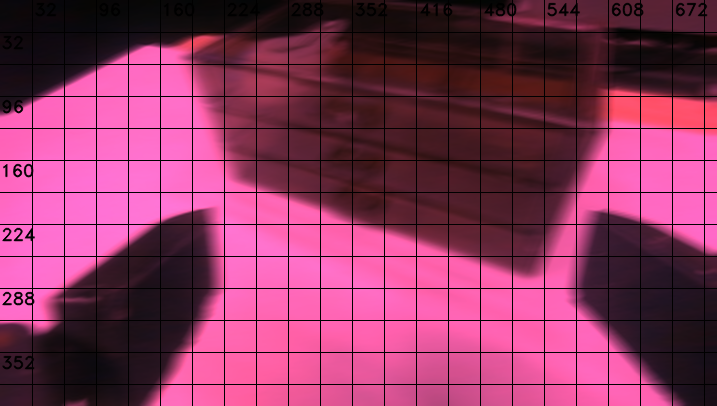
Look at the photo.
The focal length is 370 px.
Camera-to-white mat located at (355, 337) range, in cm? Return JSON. {"value_cm": 20.1}
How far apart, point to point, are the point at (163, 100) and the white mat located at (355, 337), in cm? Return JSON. {"value_cm": 35.7}
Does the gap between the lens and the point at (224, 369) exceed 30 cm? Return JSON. {"value": false}
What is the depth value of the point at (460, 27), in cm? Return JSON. {"value_cm": 27.1}
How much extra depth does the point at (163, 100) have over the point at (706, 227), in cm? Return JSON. {"value_cm": 17.9}
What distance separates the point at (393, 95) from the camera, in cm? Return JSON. {"value_cm": 18.3}
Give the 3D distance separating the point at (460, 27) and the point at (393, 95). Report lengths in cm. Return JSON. {"value_cm": 13.1}
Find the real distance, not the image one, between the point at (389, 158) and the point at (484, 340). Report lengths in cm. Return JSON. {"value_cm": 11.1}
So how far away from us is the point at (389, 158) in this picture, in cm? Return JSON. {"value_cm": 20.9}
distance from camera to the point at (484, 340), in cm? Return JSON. {"value_cm": 19.4}
